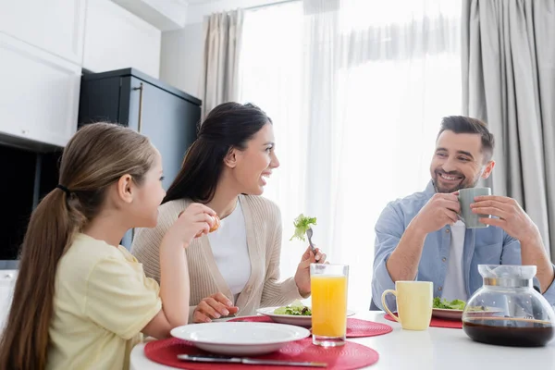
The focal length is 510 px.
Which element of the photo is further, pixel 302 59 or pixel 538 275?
pixel 302 59

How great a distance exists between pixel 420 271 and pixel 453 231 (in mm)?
198

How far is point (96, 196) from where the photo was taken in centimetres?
111

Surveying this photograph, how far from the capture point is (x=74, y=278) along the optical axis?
924 millimetres

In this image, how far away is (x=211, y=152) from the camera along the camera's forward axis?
1.75 m

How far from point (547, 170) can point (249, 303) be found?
1.97 metres

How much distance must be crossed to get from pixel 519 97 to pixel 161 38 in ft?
9.01

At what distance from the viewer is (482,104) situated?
9.82 feet

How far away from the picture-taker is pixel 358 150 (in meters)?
3.33

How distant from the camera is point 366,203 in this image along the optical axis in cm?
327

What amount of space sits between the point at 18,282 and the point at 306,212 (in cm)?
254

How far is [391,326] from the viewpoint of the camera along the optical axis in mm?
1135

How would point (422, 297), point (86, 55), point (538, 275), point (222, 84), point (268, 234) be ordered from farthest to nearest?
1. point (222, 84)
2. point (86, 55)
3. point (268, 234)
4. point (538, 275)
5. point (422, 297)

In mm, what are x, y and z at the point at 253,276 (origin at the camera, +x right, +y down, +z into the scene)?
(-77, 298, 1666)

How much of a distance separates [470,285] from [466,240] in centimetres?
16

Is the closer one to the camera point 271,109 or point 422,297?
point 422,297

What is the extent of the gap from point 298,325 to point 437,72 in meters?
2.53

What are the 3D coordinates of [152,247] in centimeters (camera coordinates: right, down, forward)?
(-37, 19, 152)

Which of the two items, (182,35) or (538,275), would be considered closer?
(538,275)

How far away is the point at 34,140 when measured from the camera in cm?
285

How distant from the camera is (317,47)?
351cm

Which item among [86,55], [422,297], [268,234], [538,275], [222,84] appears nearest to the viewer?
[422,297]

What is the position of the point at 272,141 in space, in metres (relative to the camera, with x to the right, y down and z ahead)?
(-0.02, -0.15, 1.82)
